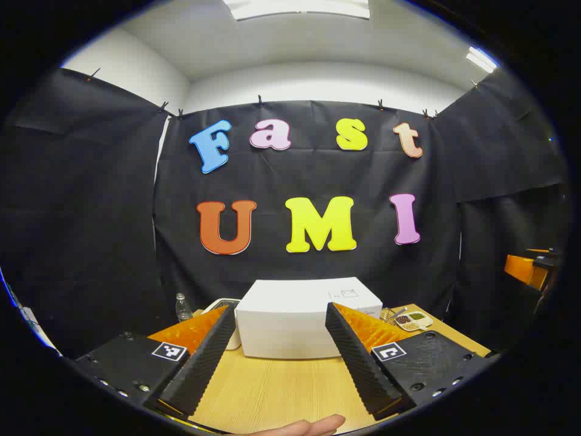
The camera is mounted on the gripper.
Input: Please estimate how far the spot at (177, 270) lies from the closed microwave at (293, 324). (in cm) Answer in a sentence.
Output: They're about 72.7 cm apart.
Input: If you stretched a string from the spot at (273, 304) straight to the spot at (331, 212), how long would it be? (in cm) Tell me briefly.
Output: 58.5 cm or so.
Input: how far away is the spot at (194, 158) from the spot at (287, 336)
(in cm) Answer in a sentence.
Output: I get 103.6 cm.
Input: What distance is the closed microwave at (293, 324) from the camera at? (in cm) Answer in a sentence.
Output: The closed microwave at (293, 324) sits about 41.6 cm away.
